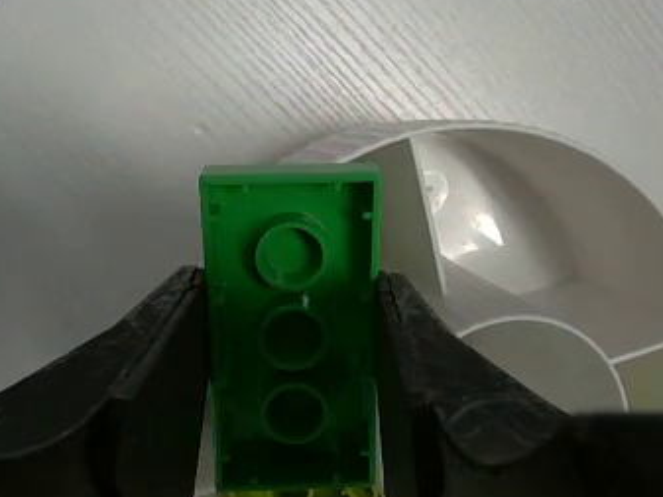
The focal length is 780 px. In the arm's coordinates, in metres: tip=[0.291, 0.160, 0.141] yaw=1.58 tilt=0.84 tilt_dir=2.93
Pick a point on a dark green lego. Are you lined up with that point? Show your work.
Dark green lego: pixel (292, 354)
Spot straight below the gripper: (294, 290)
Gap right in the image ~ -0.001 m
Gap up in the image ~ -0.011 m
Image right, in the arm's axes = (cos(yaw), sin(yaw)) = (cos(1.58), sin(1.58)) = (-0.009, 1.000)
Image up, in the arm's axes = (-sin(yaw), cos(yaw)) = (-1.000, -0.009)
Move = gap right * image right + gap up * image up = -0.001 * (-0.009, 1.000) + (-0.011) * (-1.000, -0.009) = (0.011, -0.001) m
New position = tip + move = (0.291, 0.160) + (0.011, -0.001) = (0.302, 0.159) m
Length of the move = sqrt(0.011**2 + (-0.001)**2) = 0.011 m
Lined up (within 0.02 m)? 0.011 < 0.02, so yes
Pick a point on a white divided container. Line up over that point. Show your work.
White divided container: pixel (652, 266)
Spot straight below the gripper: (294, 290)
Gap right in the image ~ 0.113 m
Gap up in the image ~ -0.006 m, after correcting for the viewing angle (in raw pixels, the point is above the landing spot)
Image right, in the arm's axes = (cos(yaw), sin(yaw)) = (cos(1.58), sin(1.58)) = (-0.009, 1.000)
Image up, in the arm's axes = (-sin(yaw), cos(yaw)) = (-1.000, -0.009)
Move = gap right * image right + gap up * image up = 0.113 * (-0.009, 1.000) + (-0.006) * (-1.000, -0.009) = (0.005, 0.113) m
New position = tip + move = (0.291, 0.160) + (0.005, 0.113) = (0.296, 0.273) m
Length of the move = sqrt(0.005**2 + 0.113**2) = 0.113 m
Lined up already (within 0.02 m)? 0.113 >= 0.02, so no
